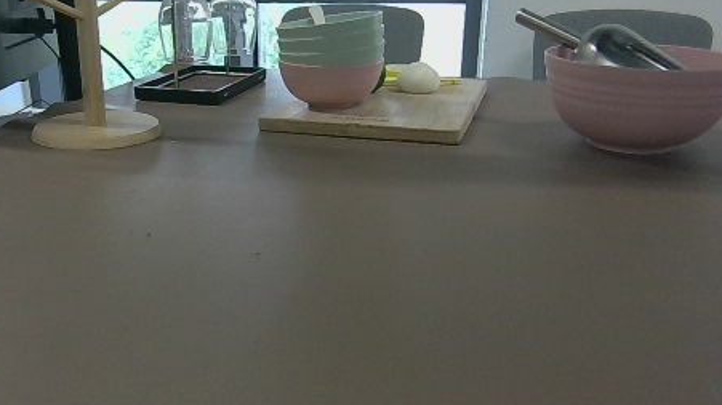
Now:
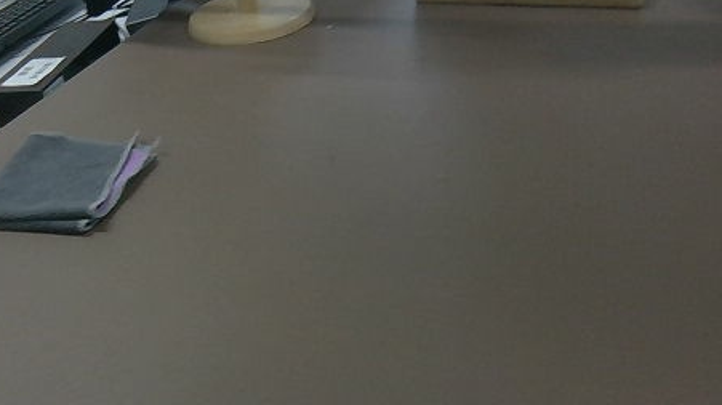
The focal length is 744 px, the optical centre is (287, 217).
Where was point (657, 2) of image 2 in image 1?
[472, 141]
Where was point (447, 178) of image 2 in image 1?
[260, 254]
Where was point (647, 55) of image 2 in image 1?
[461, 175]
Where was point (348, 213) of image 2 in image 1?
[153, 278]
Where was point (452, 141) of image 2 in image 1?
[271, 227]
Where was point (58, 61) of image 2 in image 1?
out of view
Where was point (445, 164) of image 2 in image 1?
[261, 243]
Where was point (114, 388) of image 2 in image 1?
out of view
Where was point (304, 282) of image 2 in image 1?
[91, 333]
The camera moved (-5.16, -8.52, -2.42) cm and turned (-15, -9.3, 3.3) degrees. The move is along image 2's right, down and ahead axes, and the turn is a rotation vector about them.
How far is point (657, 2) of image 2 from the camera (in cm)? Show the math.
In image 1: (472, 141)
Lens distortion: small
Corrected for the turn = (472, 141) rotated by (15, 9.3, -3.3) degrees = (614, -93)
Shift in y = -93 − 2 = -95 px
Pixels from centre = -93 − 217 = -310 px
Depth = (focal length × move down − pixels from centre × move ahead) ÷ shift = (744 × (-8.52) − (-310) × (-2.42)) ÷ (-95) = (-6338.88 − 750.2) ÷ (-95) = -7089.08 ÷ (-95) = 74.6 cm
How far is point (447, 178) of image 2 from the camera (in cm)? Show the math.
In image 1: (260, 254)
Lens distortion: small
Corrected for the turn = (260, 254) rotated by (15, 9.3, -3.3) degrees = (379, 54)
Shift in y = 54 − 178 = -124 px
Pixels from centre = 54 − 217 = -163 px
Depth = (focal length × move down − pixels from centre × move ahead) ÷ shift = (744 × (-8.52) − (-163) × (-2.42)) ÷ (-124) = (-6338.88 − 394.46) ÷ (-124) = -6733.34 ÷ (-124) = 54.3 cm
